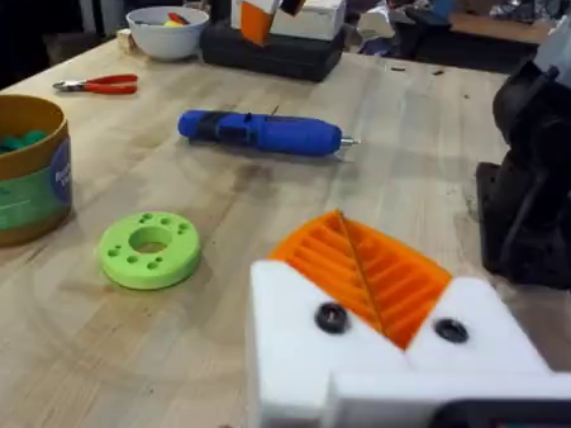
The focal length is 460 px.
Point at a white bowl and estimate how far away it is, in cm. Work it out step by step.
Position in the image: (166, 29)
Endpoints: (131, 33), (200, 33)
Span in pixels = 200 - 131 = 69 px
True span ≈ 12.5 cm
Depth = focal length * true span / span in pixels = 460 * 12.5 / 69 = 83.3 cm
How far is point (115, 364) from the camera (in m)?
0.33
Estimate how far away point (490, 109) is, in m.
0.72
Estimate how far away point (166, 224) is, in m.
0.43
